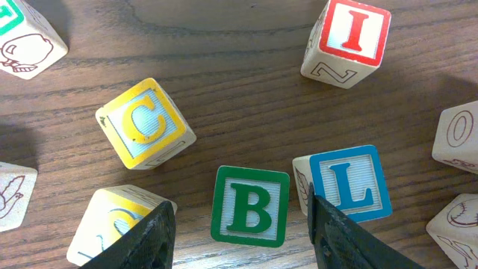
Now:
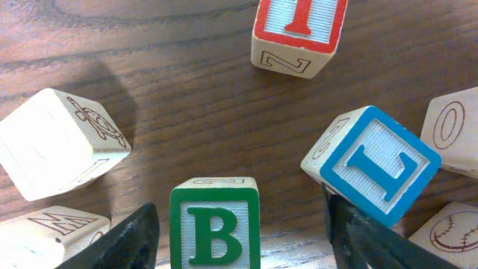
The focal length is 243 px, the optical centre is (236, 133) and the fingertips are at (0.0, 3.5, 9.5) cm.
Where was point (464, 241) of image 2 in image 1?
[476, 218]
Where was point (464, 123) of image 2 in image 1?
[474, 126]
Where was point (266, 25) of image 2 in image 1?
[328, 41]
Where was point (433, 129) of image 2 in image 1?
[446, 132]
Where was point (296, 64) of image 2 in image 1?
[342, 75]
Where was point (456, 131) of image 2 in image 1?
[467, 132]
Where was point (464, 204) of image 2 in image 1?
[472, 194]
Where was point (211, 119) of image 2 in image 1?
[266, 116]
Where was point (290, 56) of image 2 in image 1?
[341, 67]
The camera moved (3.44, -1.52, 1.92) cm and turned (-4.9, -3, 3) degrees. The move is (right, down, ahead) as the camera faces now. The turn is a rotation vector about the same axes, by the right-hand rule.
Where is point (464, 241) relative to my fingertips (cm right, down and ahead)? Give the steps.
In image 1: (476, 218)
Lens distortion: small
Corrected for the turn = (476, 218) rotated by (4.9, 3, -3) degrees = (500, 186)
Shift in y = 186 − 241 = -55 px
Pixels from centre = 186 − 133 = 53 px
Depth = (focal length × move down − pixels from centre × move ahead) ÷ shift = (243 × (-1.52) − 53 × 1.92) ÷ (-55) = (-369.36 − 101.76) ÷ (-55) = -471.12 ÷ (-55) = 8.6 cm
Right of the camera = (x − centre x) × depth ÷ focal length = (464 − 236) × 8.6 ÷ 243 = 8.1 cm
Down from the camera = (y − centre y) × depth ÷ focal length = (241 − 133) × 8.6 ÷ 243 = 3.8 cm
From the fingertips = (right, down, depth) − fingertips = (8.1, 3.8, 8.6) − (0.0, 3.5, 9.5) = (8.1, 0.3, -0.9) cm
Between the fingers? no
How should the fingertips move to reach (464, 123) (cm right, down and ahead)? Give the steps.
In image 1: (474, 126)
Lens distortion: small
Corrected for the turn = (474, 126) rotated by (4.9, 3, -3) degrees = (501, 90)
Shift in x = 501 − 464 = 37 px
Pixels from centre = 501 − 236 = 265 px
Depth = (focal length × move right − pixels from centre × move ahead) ÷ shift = (243 × 3.44 − 265 × 1.92) ÷ 37 = (835.92 − 508.8) ÷ 37 = 327.12 ÷ 37 = 8.8 cm
Right of the camera = (x − centre x) × depth ÷ focal length = (464 − 236) × 8.8 ÷ 243 = 8.3 cm
Down from the camera = (y − centre y) × depth ÷ focal length = (123 − 133) × 8.8 ÷ 243 = -0.4 cm
From the fingertips = (right, down, depth) − fingertips = (8.3, -0.4, 8.8) − (0.0, 3.5, 9.5) = (8.3, -3.9, -0.7) cm
Between the fingers? no
